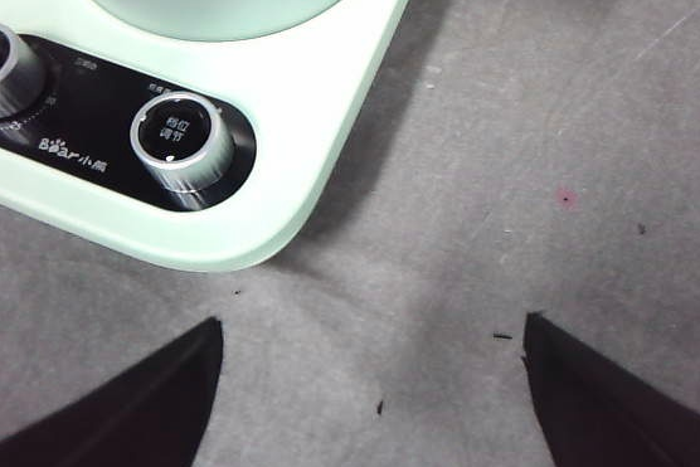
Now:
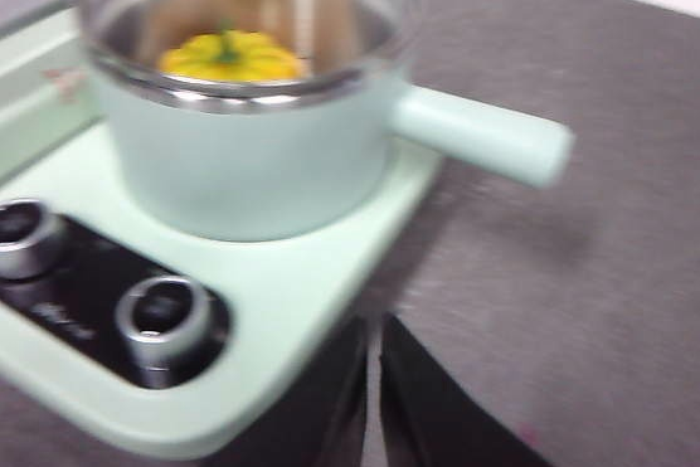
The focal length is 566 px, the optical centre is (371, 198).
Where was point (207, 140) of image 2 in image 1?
out of view
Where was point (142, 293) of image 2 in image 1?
[151, 117]
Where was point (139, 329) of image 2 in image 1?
[160, 155]
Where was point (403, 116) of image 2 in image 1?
out of view
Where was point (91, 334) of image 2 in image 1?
[104, 165]
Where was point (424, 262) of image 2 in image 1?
[441, 32]
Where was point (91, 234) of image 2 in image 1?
[69, 54]
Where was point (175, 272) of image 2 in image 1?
[176, 86]
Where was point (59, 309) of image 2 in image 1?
[60, 143]
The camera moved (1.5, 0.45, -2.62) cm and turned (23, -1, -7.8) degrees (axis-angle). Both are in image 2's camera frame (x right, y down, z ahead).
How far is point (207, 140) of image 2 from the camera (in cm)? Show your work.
In image 1: out of view, so can't triangulate
Depth ~ 23.6 cm
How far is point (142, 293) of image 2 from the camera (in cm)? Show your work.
In image 1: (151, 117)
Lens distortion: small
Corrected for the turn = (151, 117) rotated by (-23, 1, 7.8) degrees = (157, 318)
Parallax in y = 318 - 293 = 25 px
Pixels from centre = 318 - 198 = 120 px
Depth = (focal length * move down - pixels from centre * move ahead) / parallax = (566 * 0.45 - 120 * (-2.62)) / 25 = (254.7 - (-314.4)) / 25 = 569.1 / 25 = 22.8 cm
